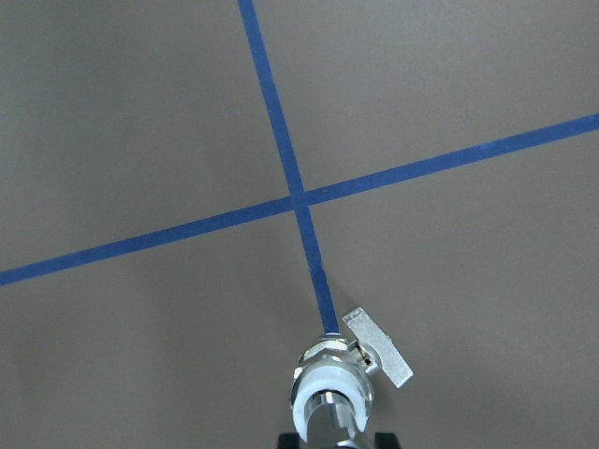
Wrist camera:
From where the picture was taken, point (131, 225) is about 311 millimetres away.
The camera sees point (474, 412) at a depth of 278 millimetres.
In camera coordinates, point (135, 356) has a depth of 308 millimetres.
